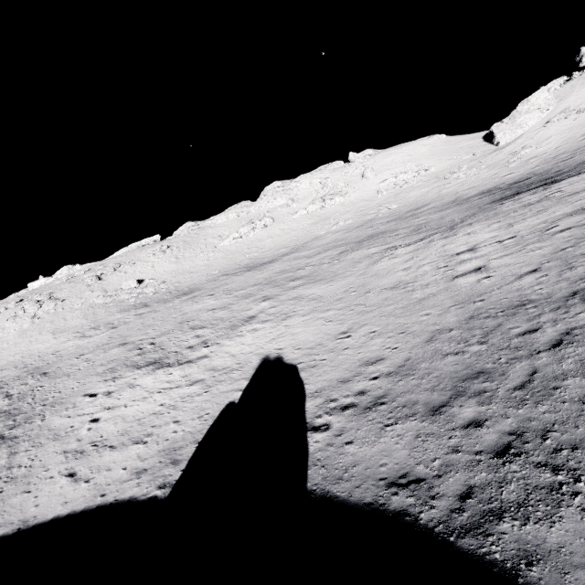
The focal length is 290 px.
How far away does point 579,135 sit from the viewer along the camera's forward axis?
1548 inches

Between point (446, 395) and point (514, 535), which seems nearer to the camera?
point (514, 535)

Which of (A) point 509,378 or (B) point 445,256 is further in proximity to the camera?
(B) point 445,256

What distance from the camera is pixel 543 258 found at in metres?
13.2

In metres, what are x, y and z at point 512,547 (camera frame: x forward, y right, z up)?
(5.02, 3.77, -4.38)

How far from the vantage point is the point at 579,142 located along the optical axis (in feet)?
124

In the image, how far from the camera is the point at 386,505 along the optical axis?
6.80m

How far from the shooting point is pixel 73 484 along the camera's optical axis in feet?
40.2

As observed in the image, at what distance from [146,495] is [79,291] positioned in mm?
47656

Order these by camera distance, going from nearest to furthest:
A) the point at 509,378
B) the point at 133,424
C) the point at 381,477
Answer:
the point at 381,477
the point at 509,378
the point at 133,424

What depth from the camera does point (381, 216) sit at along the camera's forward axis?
46.2 metres

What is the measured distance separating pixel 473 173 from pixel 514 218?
1365 inches

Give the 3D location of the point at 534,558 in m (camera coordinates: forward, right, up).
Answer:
(4.76, 3.94, -4.32)

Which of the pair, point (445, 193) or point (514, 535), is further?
point (445, 193)

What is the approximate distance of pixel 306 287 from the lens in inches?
997

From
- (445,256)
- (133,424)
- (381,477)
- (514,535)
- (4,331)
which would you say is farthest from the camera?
(4,331)

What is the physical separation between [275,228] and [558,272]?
167 feet

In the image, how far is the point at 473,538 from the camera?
5406mm

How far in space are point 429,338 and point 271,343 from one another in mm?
9690

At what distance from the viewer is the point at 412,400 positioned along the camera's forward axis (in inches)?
375

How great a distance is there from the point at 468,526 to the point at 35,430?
2193 cm

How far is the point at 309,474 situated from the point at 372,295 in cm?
1229

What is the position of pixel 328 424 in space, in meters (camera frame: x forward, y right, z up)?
(10.41, 1.29, -4.70)
